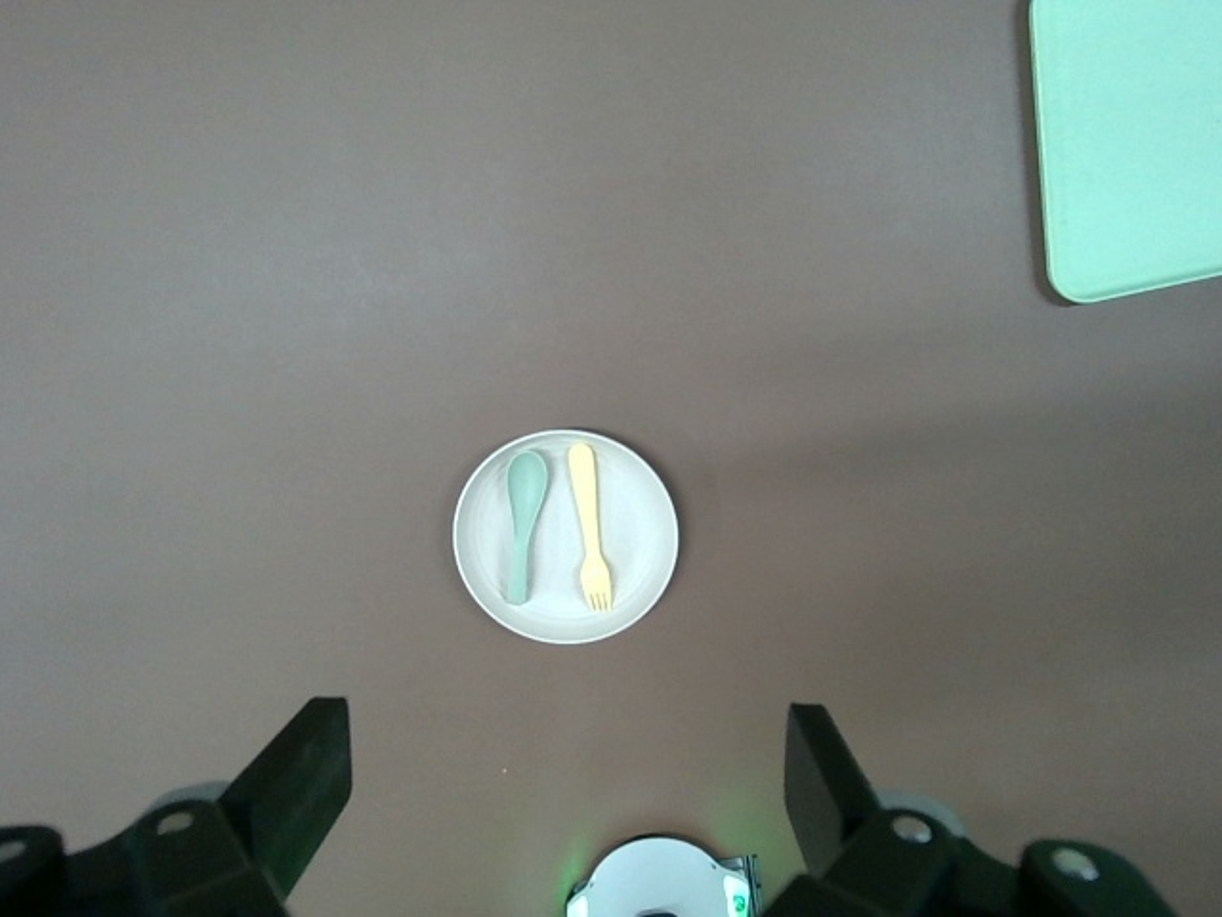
Depth to the fork located at 596,577, please. Report lengths in millimeters. Tell me briefly.
Roughly 677 mm from the viewpoint.
300 mm wide hole, the plate located at 638,524 pass or not
Yes
How far is the spoon located at 527,469 from me, looking through this camera? Report lengths in millimeters. Tell me briefly.
Maybe 656 mm.
